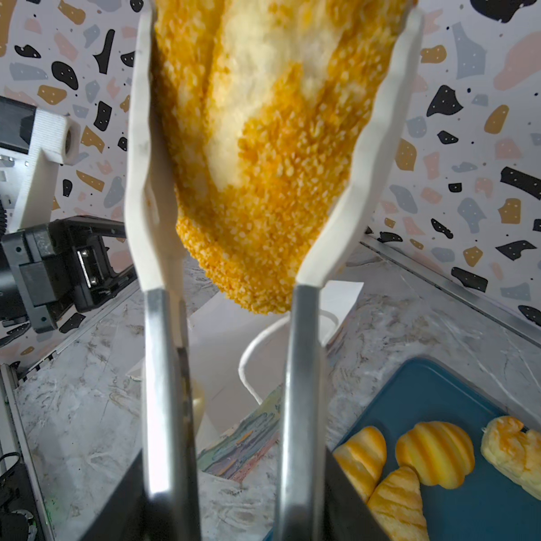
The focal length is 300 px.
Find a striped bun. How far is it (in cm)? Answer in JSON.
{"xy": [434, 447], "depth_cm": 37.4}
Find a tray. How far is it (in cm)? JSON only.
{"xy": [488, 510], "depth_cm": 36.4}
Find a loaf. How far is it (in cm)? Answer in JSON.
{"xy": [524, 455], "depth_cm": 35.4}
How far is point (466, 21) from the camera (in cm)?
33.7
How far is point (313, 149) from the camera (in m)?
0.087
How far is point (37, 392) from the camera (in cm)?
59.5
